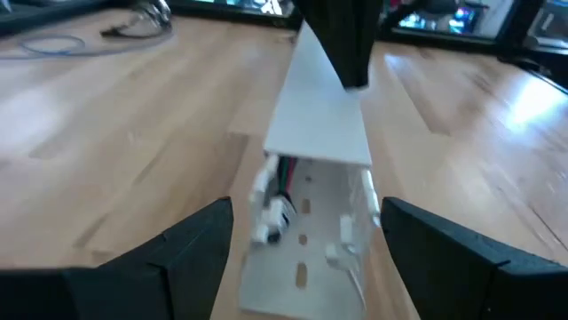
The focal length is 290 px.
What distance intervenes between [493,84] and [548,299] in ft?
1.427

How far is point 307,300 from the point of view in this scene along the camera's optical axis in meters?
0.126

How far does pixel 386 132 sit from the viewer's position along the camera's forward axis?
0.837 feet

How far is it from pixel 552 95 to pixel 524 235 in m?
0.313

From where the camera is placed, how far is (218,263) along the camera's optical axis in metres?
0.089

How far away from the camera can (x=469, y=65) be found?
445 millimetres

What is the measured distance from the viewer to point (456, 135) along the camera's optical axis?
0.261 metres

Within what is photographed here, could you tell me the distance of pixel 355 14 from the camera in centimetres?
17.1

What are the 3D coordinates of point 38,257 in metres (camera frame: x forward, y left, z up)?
(0.131, 0.114, -0.043)

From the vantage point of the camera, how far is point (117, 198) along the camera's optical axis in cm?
16.4

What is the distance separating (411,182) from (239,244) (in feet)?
0.414

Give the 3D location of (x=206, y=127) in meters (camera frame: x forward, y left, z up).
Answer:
(0.234, 0.065, 0.029)

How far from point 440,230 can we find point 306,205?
0.326 ft

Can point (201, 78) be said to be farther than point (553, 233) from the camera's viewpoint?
Yes

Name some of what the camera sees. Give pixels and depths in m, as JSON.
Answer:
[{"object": "flat white lid", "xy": [320, 116], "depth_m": 0.155}]

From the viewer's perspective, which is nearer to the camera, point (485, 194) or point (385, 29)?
point (485, 194)

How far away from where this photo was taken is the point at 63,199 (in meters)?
0.160

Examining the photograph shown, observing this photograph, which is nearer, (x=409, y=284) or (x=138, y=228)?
(x=409, y=284)
